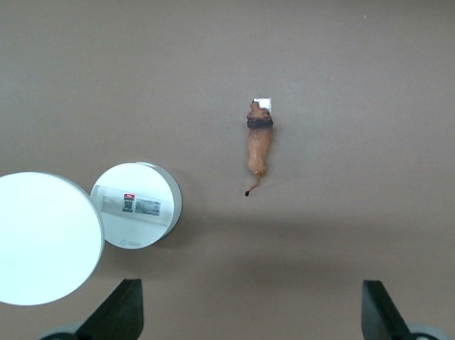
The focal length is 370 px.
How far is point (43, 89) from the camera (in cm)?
53.7
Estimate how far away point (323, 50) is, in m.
0.529
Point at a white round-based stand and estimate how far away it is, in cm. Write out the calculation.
Pixel: (36, 242)
Endpoints: (35, 173), (35, 303)
Apparent size = 303 - 173 = 130 px
True size ~ 11.5 cm
Distance from the camera = focal length * true size / apparent size = 370 * 11.5 / 130 = 32.7 cm
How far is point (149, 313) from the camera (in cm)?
53.2
